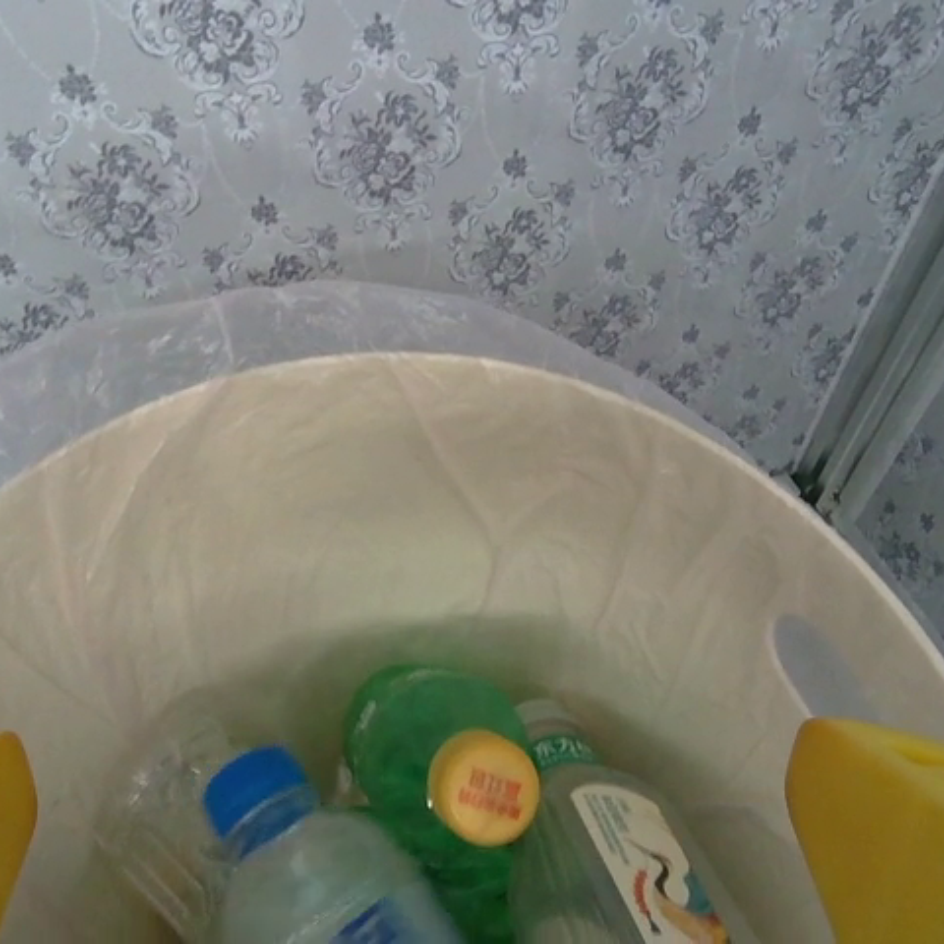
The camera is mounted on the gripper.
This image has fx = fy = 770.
**Question:** Gripper's trailing side when heading for the blue cap located at (256, 775), camera view: left or right?
**Answer:** Right

**Question:** If something were placed exactly halfway between the blue cap located at (256, 775) and the orange cap located at (484, 781), would it appear to the right of the blue cap located at (256, 775)?
**Answer:** Yes

